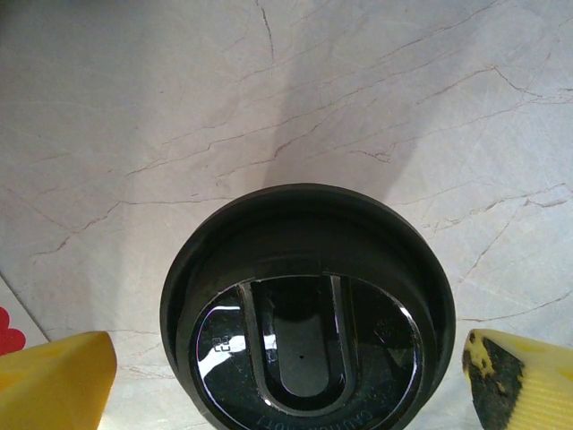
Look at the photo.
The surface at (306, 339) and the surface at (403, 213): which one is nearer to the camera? The surface at (306, 339) is in front.
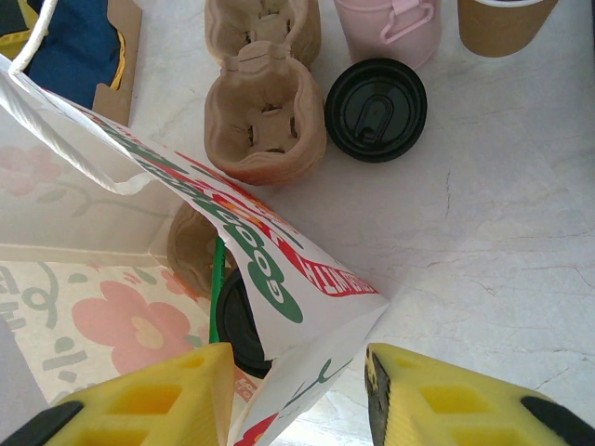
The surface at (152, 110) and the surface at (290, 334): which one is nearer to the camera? The surface at (290, 334) is in front.
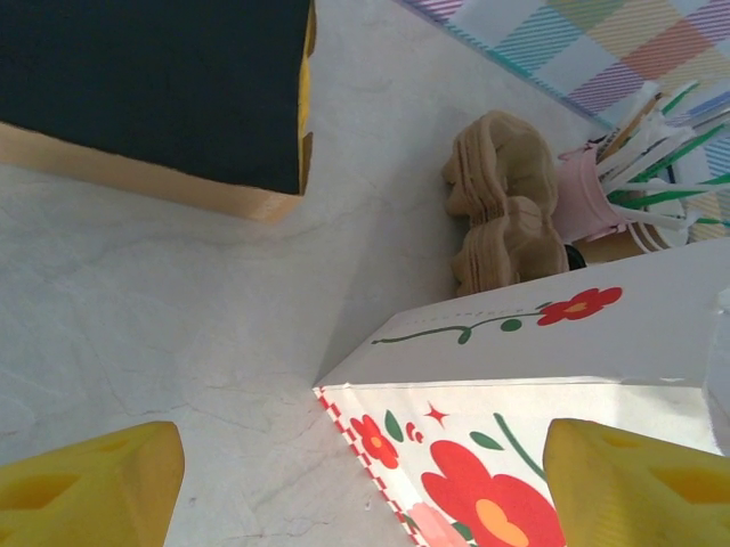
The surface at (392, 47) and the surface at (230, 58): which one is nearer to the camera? The surface at (230, 58) is in front.
